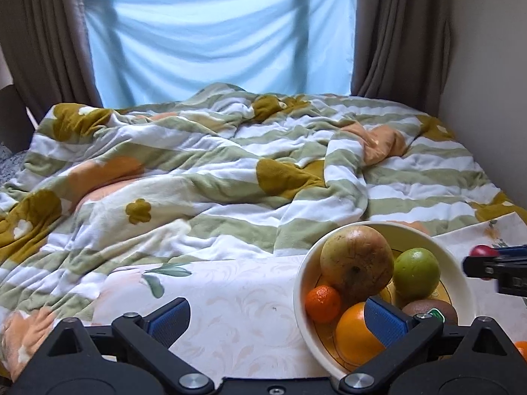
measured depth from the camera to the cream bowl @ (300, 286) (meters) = 0.25
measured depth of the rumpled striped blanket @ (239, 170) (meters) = 0.65
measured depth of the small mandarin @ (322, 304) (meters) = 0.24
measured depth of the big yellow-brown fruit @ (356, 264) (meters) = 0.24
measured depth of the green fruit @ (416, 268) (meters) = 0.25
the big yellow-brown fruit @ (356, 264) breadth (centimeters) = 7
